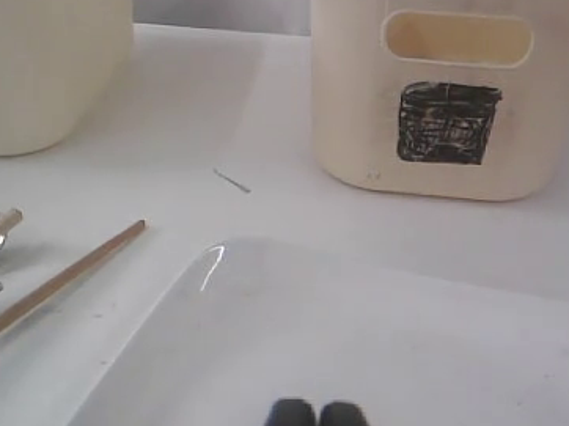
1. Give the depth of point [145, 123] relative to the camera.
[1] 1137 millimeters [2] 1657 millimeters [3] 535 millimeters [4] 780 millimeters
[3] 535 millimeters
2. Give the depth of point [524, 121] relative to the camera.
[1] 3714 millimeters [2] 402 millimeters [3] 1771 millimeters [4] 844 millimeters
[2] 402 millimeters
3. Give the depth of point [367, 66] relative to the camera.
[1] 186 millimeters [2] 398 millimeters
[2] 398 millimeters
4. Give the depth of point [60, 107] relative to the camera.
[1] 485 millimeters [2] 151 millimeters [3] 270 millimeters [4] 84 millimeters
[1] 485 millimeters
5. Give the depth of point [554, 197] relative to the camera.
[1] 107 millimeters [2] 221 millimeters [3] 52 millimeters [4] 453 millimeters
[4] 453 millimeters
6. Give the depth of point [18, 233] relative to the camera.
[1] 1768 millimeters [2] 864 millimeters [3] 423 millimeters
[3] 423 millimeters
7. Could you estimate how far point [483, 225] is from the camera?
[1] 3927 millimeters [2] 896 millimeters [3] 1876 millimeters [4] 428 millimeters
[4] 428 millimeters
